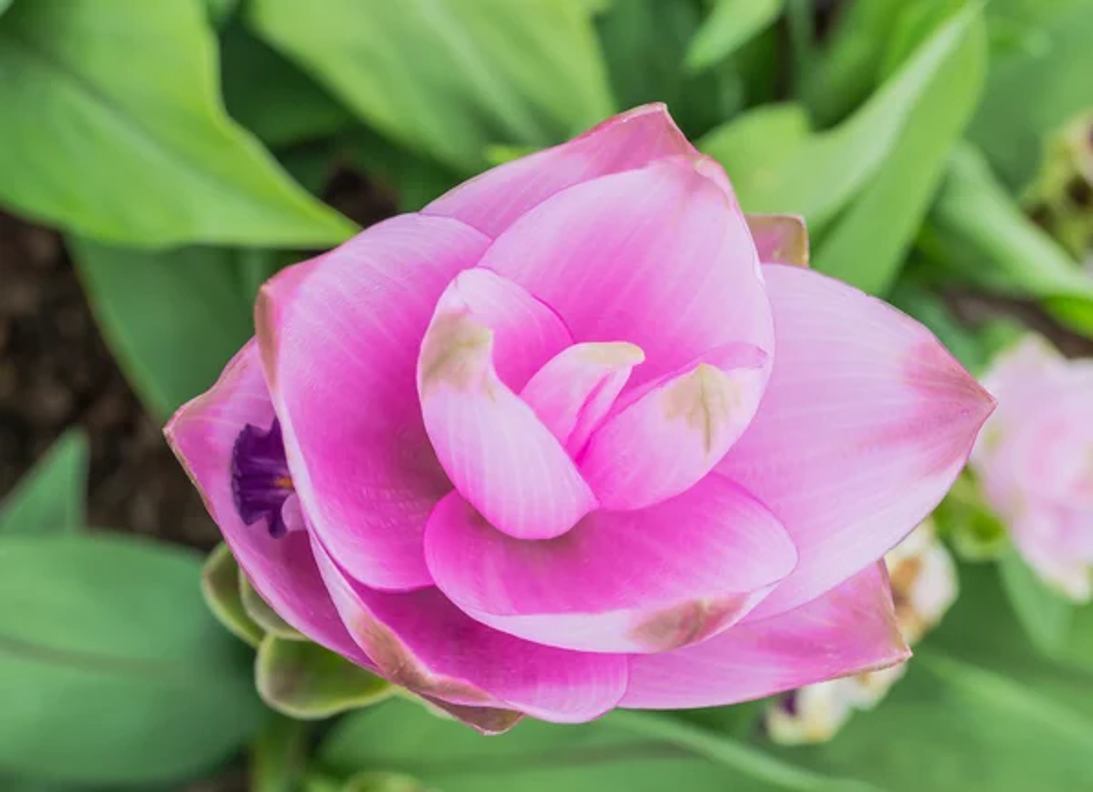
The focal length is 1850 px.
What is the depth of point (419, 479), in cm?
19.3
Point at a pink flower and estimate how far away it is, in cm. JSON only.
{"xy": [583, 441], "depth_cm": 18.7}
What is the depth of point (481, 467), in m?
0.181
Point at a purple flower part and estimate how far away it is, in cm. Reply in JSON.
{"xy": [261, 477], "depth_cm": 18.4}
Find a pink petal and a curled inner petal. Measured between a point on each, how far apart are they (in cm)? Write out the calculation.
Pink petal: at (363, 386), depth ~ 18.6 cm
Curled inner petal: at (490, 406), depth ~ 17.3 cm
Offset across the image ~ 1.3 cm
Depth offset = 18.6 - 17.3 = 1.3 cm
Total distance = sqrt(offset across the image**2 + depth offset**2) = sqrt(1.3**2 + 1.3**2) = 1.8 cm
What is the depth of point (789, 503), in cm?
18.9
